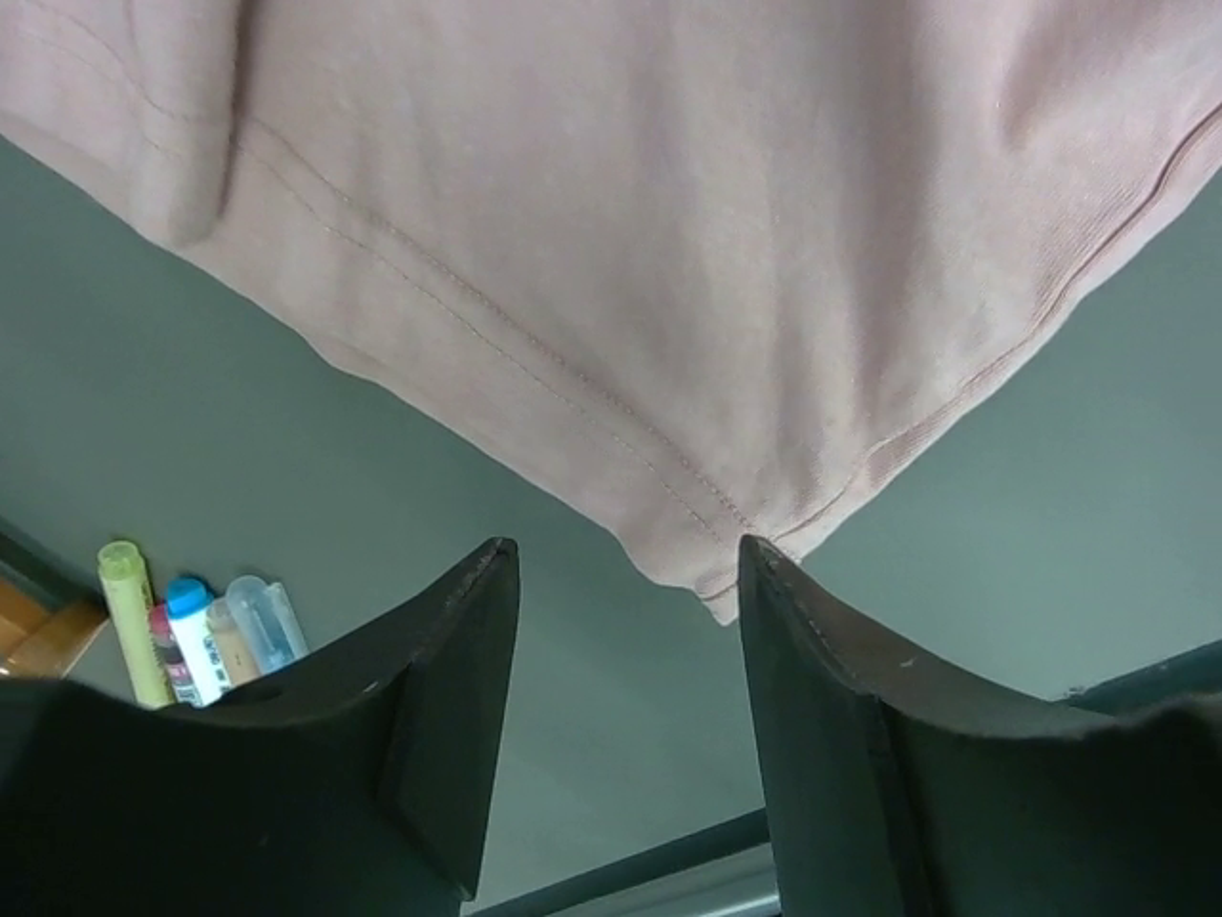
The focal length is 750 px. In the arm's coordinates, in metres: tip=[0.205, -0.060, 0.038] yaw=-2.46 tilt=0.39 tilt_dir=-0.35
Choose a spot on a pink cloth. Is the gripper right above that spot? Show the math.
Pink cloth: at (697, 256)
Where the gripper would land: (645, 498)
Offset right in the image ≈ 0.009 m
Offset up in the image ≈ 0.054 m
Image right, in the arm's axes = (cos(yaw), sin(yaw)) = (cos(-2.46), sin(-2.46)) = (-0.777, -0.630)
Image up, in the arm's axes = (-sin(yaw), cos(yaw)) = (0.630, -0.777)
Move = offset right * image right + offset up * image up = 0.009 * (-0.777, -0.630) + 0.054 * (0.630, -0.777) = (0.027, -0.048) m
New position = tip + move = (0.205, -0.060) + (0.027, -0.048) = (0.232, -0.108) m
Distance to move = sqrt(0.027^2 + (-0.048)^2) = 0.055 m
Lined up (within 0.02 m)? 0.055 >= 0.02, so no
